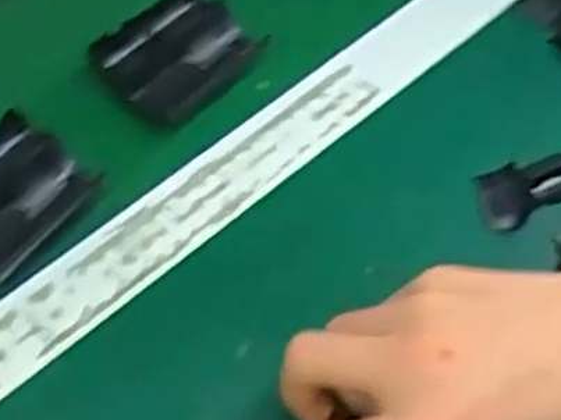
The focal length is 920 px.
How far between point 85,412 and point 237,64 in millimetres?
209

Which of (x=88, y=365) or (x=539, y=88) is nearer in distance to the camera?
(x=88, y=365)

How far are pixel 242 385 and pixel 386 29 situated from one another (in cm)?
23.2

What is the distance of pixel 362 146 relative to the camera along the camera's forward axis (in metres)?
0.490

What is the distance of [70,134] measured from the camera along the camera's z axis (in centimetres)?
63.9

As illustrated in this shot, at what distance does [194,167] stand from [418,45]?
0.511ft

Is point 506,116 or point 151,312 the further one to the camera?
point 506,116

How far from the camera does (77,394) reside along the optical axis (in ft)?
1.318

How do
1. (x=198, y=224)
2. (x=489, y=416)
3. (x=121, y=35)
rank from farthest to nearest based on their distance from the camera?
(x=121, y=35) → (x=198, y=224) → (x=489, y=416)

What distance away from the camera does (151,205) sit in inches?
18.05

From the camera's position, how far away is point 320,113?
0.500 metres

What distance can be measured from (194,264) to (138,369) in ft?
0.188

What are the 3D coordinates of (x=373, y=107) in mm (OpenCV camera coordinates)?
(49, -55, 503)

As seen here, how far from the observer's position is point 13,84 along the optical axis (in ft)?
2.012

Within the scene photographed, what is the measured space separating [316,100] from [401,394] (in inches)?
8.29

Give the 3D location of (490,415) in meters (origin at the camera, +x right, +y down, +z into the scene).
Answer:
(0.069, 0.069, 0.325)

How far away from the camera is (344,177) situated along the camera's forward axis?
0.478m

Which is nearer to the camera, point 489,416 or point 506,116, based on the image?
point 489,416

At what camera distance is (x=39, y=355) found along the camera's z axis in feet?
1.346

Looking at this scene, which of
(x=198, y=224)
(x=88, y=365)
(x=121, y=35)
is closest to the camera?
(x=88, y=365)

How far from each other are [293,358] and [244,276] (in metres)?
0.084

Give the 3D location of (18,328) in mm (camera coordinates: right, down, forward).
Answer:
(-121, 55, 414)

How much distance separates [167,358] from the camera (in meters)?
0.416
